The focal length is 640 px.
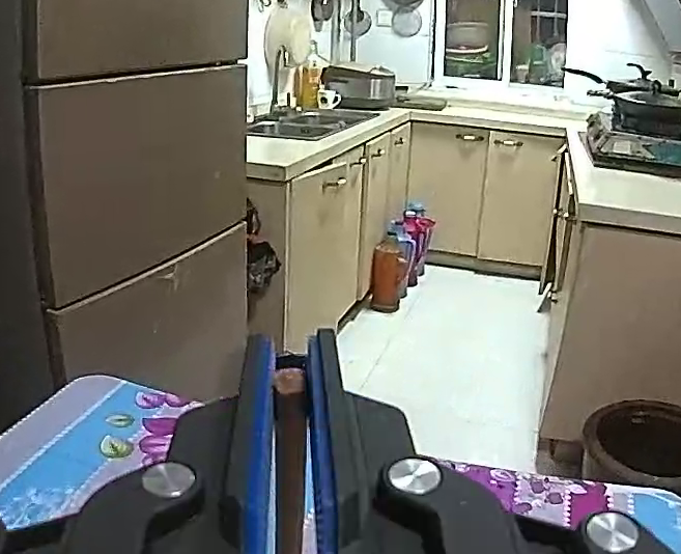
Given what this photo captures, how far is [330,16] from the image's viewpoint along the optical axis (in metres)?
3.181

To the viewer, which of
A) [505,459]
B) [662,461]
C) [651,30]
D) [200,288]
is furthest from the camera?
[651,30]

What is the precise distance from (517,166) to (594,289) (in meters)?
1.492

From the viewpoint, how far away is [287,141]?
2.106 meters

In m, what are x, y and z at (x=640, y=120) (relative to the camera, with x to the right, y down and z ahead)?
(1.026, -0.500, 1.946)

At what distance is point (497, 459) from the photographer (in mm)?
1830

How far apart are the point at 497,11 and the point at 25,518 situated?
11.157 feet

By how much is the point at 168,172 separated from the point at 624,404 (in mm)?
1272

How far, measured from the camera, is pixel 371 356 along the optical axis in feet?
7.910

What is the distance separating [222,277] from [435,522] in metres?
1.291

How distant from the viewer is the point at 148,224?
107.2cm

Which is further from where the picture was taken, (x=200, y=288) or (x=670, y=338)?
(x=670, y=338)

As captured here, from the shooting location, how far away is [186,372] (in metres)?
1.270

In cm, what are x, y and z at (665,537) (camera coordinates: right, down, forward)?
(33.6, 27.5, 55.6)

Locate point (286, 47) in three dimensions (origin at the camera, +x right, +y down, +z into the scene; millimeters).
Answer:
(-241, -1052, 2789)

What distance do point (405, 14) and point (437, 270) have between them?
1.397m

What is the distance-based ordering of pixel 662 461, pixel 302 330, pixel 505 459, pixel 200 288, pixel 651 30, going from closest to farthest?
pixel 200 288, pixel 662 461, pixel 505 459, pixel 302 330, pixel 651 30

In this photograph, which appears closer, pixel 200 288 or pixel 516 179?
pixel 200 288

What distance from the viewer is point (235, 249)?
136.8 centimetres

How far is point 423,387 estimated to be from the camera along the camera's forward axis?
2.206 meters

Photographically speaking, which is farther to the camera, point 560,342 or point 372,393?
point 372,393

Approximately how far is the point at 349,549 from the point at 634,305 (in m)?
1.661

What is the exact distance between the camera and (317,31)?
310.0cm
